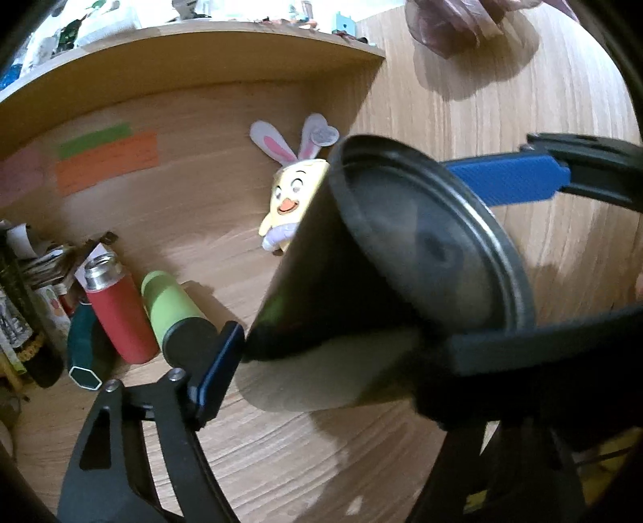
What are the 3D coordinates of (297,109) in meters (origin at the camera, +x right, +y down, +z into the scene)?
(-0.052, -0.326, 0.461)

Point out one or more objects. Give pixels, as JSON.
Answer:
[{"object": "black cup", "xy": [362, 278]}]

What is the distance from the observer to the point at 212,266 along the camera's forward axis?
451 millimetres

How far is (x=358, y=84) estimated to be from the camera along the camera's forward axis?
350 mm

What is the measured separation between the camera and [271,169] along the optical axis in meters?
0.481

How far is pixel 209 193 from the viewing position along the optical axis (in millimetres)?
420

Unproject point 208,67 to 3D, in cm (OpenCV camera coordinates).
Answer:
(-16.4, -27.9, 24.8)

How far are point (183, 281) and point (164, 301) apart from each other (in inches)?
7.27

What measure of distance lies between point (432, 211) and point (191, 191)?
1.440ft

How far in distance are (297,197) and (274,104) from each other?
225 millimetres

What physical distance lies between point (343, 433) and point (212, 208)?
0.426 metres

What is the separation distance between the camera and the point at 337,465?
0.137 metres

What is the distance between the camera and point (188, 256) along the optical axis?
16.89 inches

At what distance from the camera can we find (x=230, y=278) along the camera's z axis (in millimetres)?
409

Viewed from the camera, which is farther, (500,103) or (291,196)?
(291,196)

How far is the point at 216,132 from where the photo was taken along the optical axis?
384 millimetres

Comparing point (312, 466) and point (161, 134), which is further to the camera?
point (161, 134)

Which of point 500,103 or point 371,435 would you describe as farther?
point 500,103
